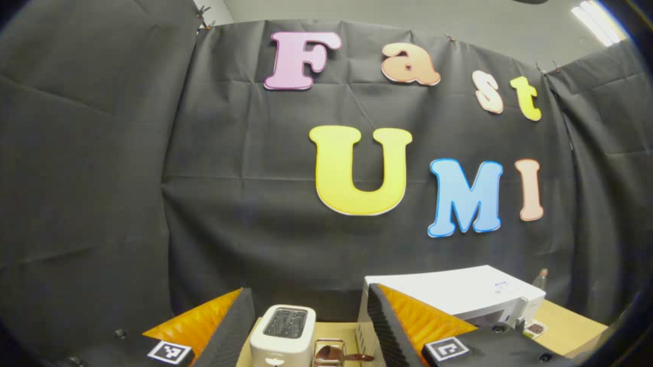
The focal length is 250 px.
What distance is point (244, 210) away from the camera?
0.712m

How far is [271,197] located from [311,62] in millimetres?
623

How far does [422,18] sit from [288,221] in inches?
97.31

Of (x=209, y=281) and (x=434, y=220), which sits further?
(x=434, y=220)

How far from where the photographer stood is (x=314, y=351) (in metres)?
0.461

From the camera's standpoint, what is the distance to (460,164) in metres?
0.822

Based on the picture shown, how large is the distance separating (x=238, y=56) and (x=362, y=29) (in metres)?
0.582

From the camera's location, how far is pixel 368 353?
44.4cm

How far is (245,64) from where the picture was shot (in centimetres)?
82.0

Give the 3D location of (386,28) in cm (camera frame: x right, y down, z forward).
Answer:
(30.5, -84.0, 91.6)

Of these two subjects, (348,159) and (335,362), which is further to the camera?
(348,159)

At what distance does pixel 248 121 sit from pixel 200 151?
7.96 inches

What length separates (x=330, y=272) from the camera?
2.373 ft

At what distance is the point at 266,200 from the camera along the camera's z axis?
726mm

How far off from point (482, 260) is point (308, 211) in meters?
0.727

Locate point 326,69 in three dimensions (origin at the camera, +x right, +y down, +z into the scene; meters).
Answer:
(0.009, -0.508, 0.856)

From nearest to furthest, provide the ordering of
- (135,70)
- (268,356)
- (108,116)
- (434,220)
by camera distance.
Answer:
(268,356)
(108,116)
(135,70)
(434,220)

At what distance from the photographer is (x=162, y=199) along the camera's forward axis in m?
0.658

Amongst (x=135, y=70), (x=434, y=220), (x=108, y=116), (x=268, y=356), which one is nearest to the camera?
(x=268, y=356)

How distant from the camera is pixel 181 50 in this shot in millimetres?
695

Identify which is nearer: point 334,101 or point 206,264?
point 206,264

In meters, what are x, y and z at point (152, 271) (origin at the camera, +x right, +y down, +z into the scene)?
(-0.520, 0.312, 0.553)

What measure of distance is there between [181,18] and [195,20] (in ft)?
0.417
